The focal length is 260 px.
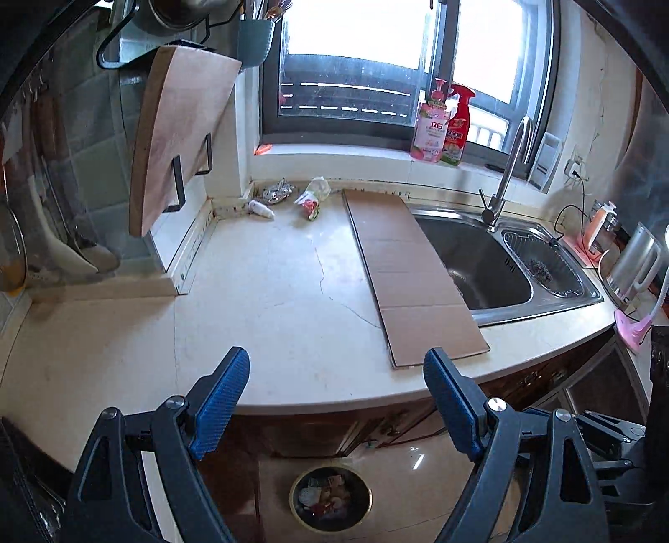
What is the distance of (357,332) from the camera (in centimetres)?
35.3

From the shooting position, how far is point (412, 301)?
15.55 inches

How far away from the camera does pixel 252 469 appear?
24.77 inches

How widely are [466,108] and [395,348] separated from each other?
0.71 m

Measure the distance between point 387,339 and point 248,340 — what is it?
190 mm

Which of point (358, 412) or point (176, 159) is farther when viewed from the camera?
point (358, 412)

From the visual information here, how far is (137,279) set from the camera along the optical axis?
33.7 cm

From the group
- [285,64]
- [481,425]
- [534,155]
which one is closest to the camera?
[481,425]

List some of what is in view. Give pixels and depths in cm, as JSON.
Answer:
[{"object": "bin", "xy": [330, 499], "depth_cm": 64.1}, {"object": "table", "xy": [266, 293], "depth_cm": 39.4}]

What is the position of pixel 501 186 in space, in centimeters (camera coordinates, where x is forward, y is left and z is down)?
(58.1, -48.2, -27.7)

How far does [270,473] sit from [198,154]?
0.97 metres

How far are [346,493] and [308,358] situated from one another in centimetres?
72.2

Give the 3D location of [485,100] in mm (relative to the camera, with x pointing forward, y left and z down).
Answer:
(618, -541, -648)

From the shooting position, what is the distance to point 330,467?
0.64m

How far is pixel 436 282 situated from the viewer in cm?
43.1

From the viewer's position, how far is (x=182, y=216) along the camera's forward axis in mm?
409

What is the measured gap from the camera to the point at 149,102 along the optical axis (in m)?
0.14

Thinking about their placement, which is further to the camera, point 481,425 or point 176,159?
point 176,159
